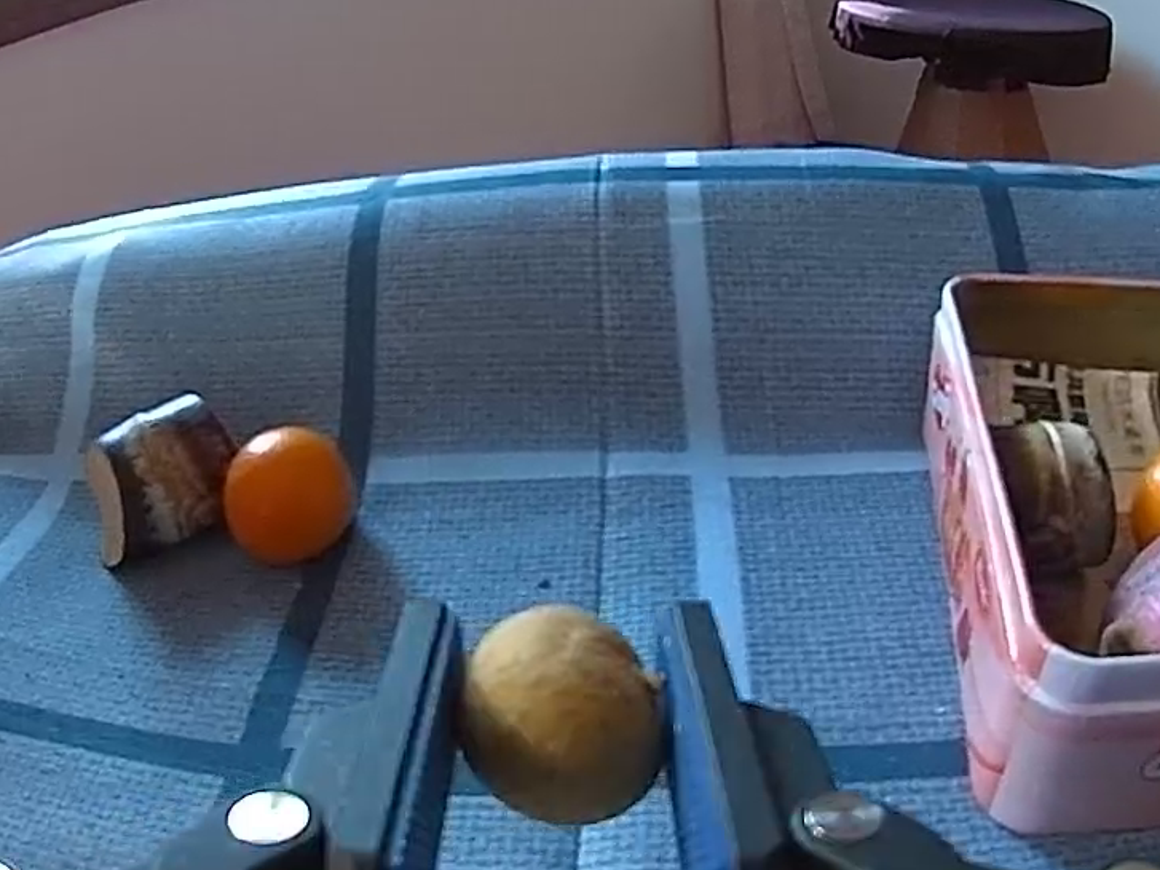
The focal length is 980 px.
[request] Would the small tan fruit located at (562,717) have to shift left in the image to move horizontally toward the orange located at (286,494)?
(A) no (B) yes
[reply] B
[request] Suppose the image is rotated so its right edge becomes the top edge. Would the orange located at (286,494) be below or above the small tan fruit located at (562,717)?
(A) above (B) below
[reply] B
[request] Panning which way, left or right, would bring the fruit-filled tin located at (1076,739) through the centre of the view before it exits?
(A) left (B) right
[reply] B
[request] With pixel x increasing to the right, is the fruit-filled tin located at (1076,739)'s x-coordinate minus the image centre's x positive or negative?
(A) negative (B) positive
[reply] B
